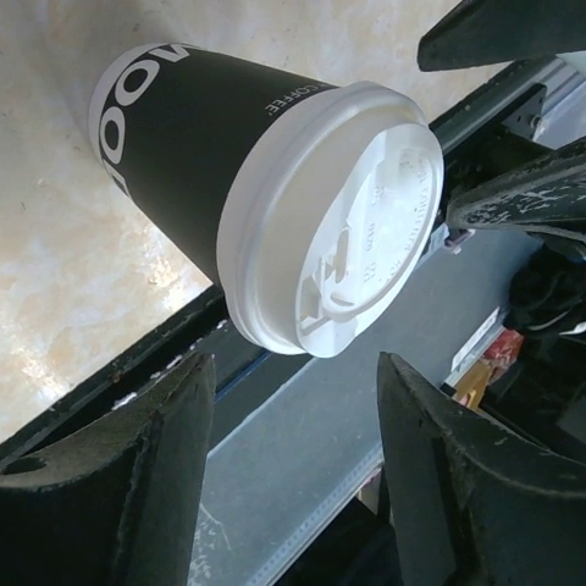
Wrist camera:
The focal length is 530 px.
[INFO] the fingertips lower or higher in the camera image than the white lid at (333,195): lower
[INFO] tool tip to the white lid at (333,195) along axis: 2.1 centimetres
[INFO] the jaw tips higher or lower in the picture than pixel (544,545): higher
